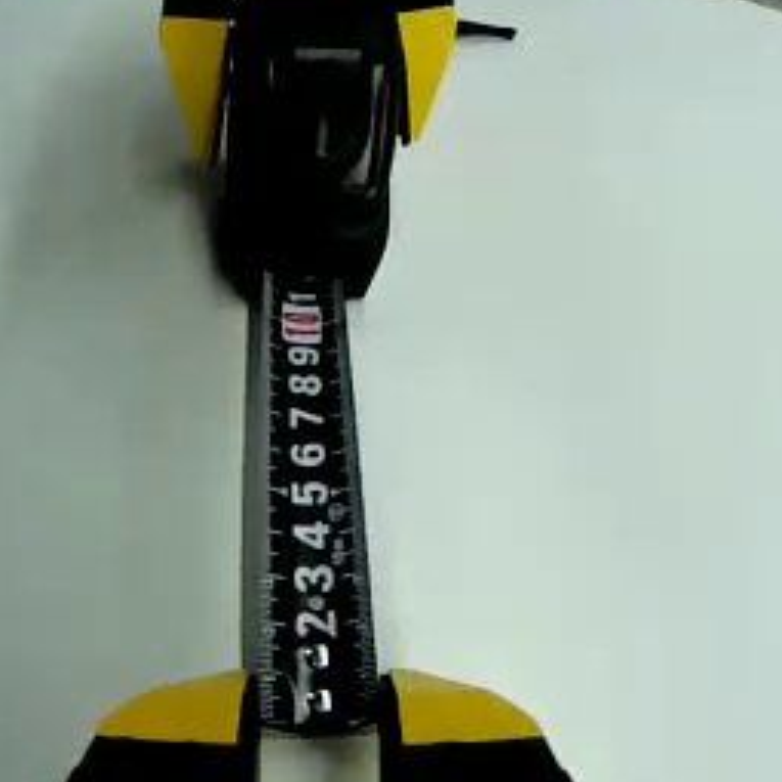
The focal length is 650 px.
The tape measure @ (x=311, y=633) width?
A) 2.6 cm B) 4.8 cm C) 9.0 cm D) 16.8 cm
A
